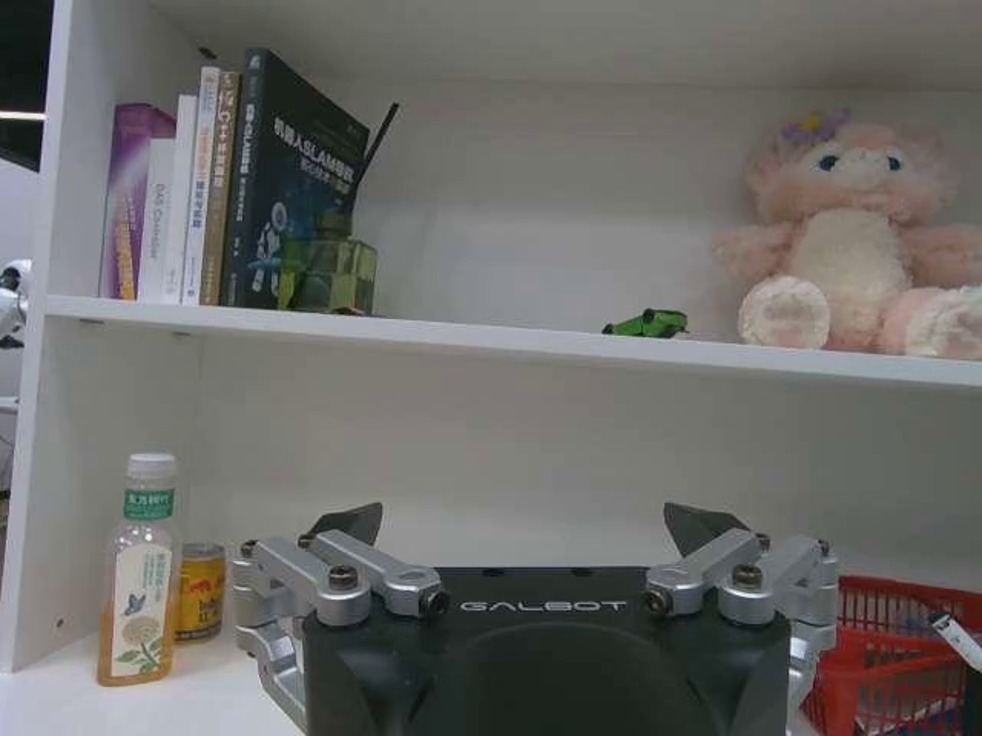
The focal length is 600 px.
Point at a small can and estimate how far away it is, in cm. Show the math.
Position in the image: (203, 568)
Endpoints: (197, 640), (206, 543)
Apparent size = √((206 − 197)² + (640 − 543)²) = 97 px
Real size ≈ 9.8 cm
Distance = focal length × real size ÷ apparent size = 600 × 9.8 ÷ 97 = 60.6 cm
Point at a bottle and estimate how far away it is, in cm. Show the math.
Position in the image: (144, 543)
Endpoints: (133, 683), (153, 452)
Apparent size = √((153 − 133)² + (683 − 452)²) = 232 px
Real size ≈ 20.7 cm
Distance = focal length × real size ÷ apparent size = 600 × 20.7 ÷ 232 = 53.5 cm
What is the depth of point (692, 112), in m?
0.704
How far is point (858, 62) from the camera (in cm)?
62.8
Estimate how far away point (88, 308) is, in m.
0.538
